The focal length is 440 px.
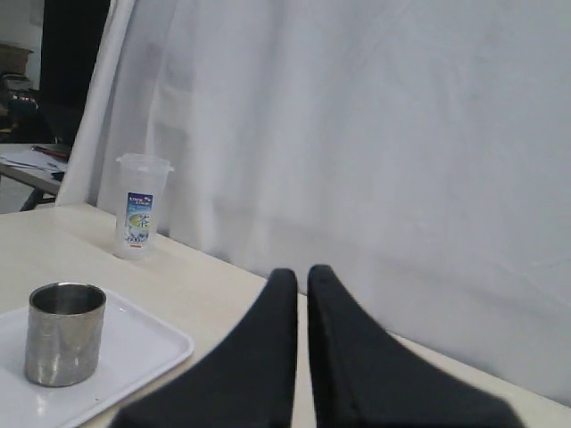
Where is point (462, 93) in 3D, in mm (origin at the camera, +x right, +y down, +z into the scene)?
(258, -150, 641)

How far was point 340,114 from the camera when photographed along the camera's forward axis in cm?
72.6

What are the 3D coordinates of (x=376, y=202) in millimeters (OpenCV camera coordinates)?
(151, 10, 716)

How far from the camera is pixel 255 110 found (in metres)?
0.796

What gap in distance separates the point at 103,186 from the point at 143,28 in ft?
1.177

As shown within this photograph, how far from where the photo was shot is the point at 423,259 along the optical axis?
696 mm

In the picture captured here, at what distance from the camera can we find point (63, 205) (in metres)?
0.983

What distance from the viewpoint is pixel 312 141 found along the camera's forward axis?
753 mm

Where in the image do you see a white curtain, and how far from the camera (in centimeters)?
[375, 134], 70.4 centimeters

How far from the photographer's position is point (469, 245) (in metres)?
0.662

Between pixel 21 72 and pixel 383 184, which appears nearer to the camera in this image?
pixel 383 184

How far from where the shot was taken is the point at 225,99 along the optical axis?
0.819 metres

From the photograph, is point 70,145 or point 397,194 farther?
point 70,145

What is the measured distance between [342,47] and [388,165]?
20.6cm

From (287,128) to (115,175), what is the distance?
0.441 m

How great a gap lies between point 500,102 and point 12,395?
0.680 metres

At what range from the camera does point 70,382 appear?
46.0cm

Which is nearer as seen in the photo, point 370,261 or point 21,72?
point 370,261
